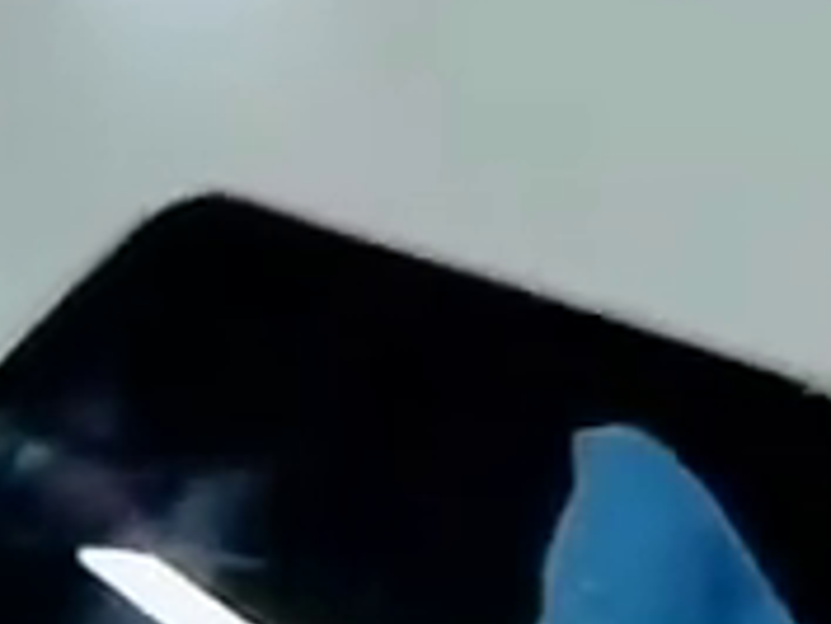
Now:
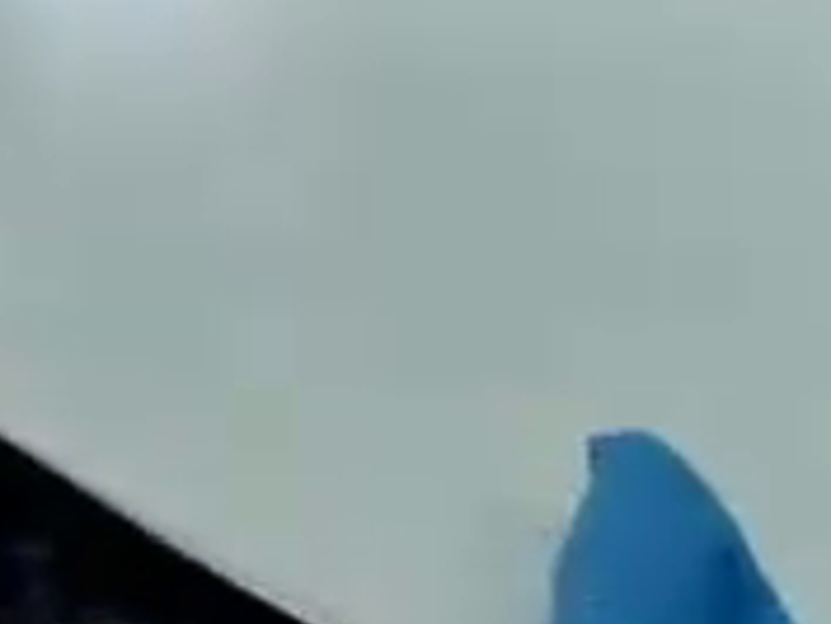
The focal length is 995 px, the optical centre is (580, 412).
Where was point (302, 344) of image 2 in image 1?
[537, 146]
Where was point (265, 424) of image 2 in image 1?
[514, 200]
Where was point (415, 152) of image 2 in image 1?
[606, 16]
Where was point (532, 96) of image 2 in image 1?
out of view
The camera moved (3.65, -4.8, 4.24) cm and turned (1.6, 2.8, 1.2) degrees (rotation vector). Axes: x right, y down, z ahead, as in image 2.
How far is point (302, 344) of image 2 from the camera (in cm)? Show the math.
Match in image 1: (537, 146)
Lens distortion: small
With the camera's turn undone = (537, 146) rotated by (-1.6, -2.8, -1.2) degrees = (483, 176)
Shift in x = 483 − 302 = 181 px
Pixels from centre = 483 − 580 = -97 px
Depth = (focal length × move right − pixels from centre × move ahead) ÷ shift = (995 × 3.65 − (-97) × 4.24) ÷ 181 = (3631.75 − (-411.28)) ÷ 181 = 4043.03 ÷ 181 = 22.3 cm
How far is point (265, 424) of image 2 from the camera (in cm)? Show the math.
Match in image 1: (514, 200)
Lens distortion: too large to triangulate
Depth by eye ≈ 20.0 cm
